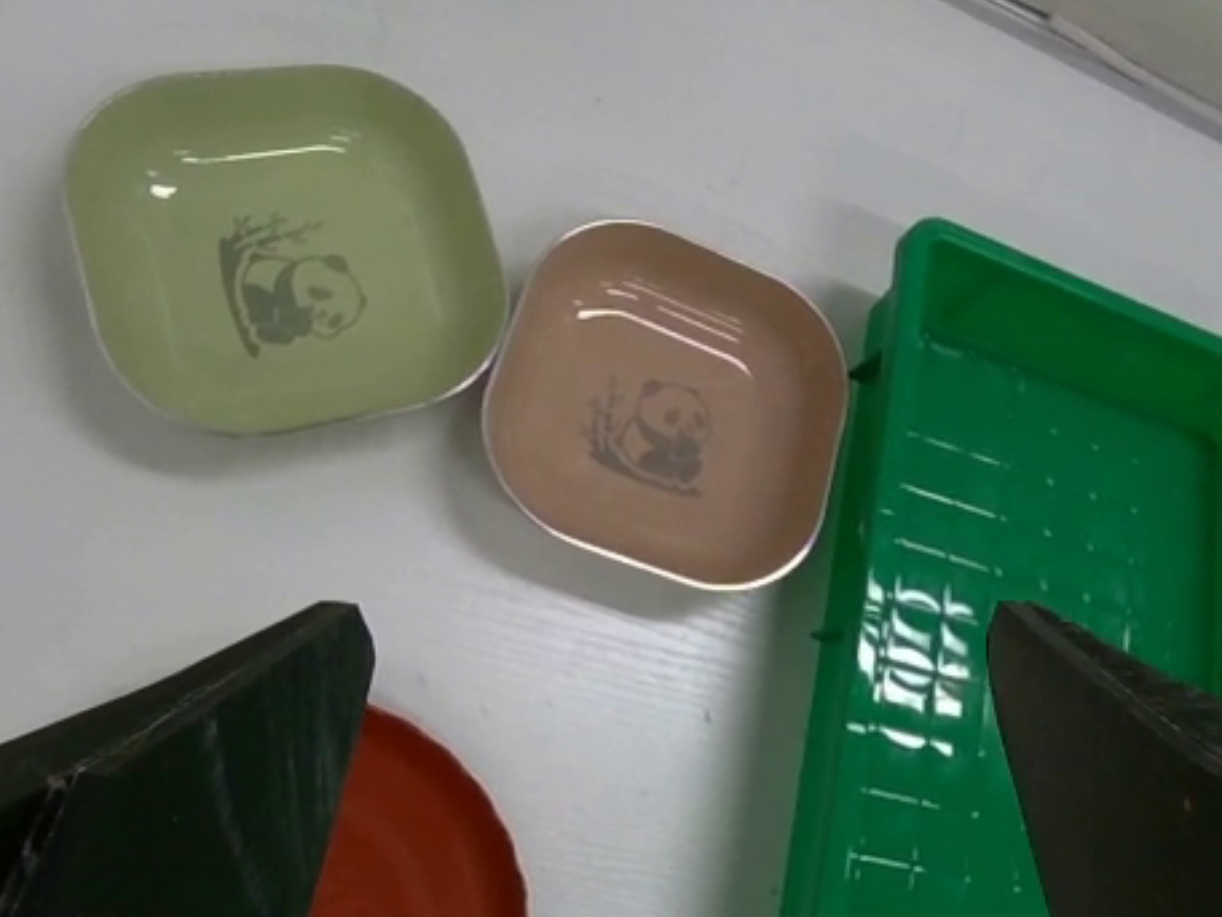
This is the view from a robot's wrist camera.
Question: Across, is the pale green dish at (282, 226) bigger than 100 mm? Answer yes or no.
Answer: yes

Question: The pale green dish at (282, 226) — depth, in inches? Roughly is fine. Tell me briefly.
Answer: Looking through the camera, the pale green dish at (282, 226) is about 16 in away.

